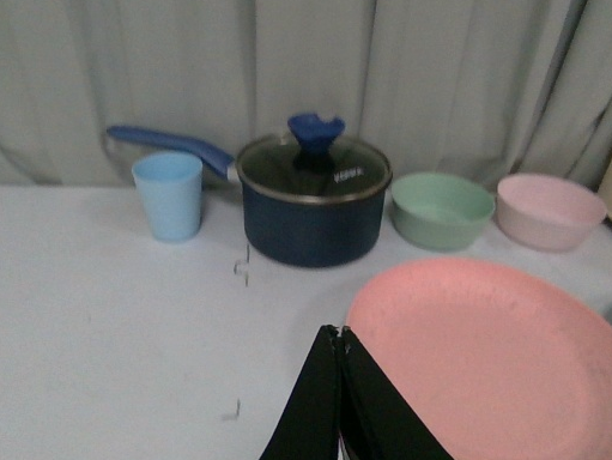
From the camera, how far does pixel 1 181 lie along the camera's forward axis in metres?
0.621

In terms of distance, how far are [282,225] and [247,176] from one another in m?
0.063

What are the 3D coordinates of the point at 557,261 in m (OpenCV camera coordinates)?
(0.285, 0.036, 0.554)

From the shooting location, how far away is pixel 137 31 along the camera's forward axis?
50.0cm

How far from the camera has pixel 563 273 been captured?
53.8cm

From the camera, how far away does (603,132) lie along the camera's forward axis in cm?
61.3

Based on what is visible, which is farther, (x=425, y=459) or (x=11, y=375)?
(x=11, y=375)

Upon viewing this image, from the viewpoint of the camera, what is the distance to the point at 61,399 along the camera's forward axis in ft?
1.196

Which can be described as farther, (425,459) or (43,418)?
(43,418)

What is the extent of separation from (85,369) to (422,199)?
434mm

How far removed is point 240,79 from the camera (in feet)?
1.783

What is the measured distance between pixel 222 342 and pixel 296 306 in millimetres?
83

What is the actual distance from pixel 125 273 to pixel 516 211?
44.3 cm

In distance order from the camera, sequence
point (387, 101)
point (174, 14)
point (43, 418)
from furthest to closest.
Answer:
point (387, 101)
point (174, 14)
point (43, 418)

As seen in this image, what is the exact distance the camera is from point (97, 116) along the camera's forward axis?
1.843 ft

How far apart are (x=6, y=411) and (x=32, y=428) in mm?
30

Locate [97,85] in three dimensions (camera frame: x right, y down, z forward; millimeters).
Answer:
(-242, -168, 541)

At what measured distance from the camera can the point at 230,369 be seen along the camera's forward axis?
397mm

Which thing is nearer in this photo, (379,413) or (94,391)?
(379,413)

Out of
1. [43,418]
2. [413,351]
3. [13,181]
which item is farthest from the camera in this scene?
[13,181]

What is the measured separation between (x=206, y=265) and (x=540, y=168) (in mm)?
453

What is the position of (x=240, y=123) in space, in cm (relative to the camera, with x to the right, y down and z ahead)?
(-8.0, -12.8, 57.5)

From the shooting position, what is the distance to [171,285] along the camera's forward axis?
1.584 feet
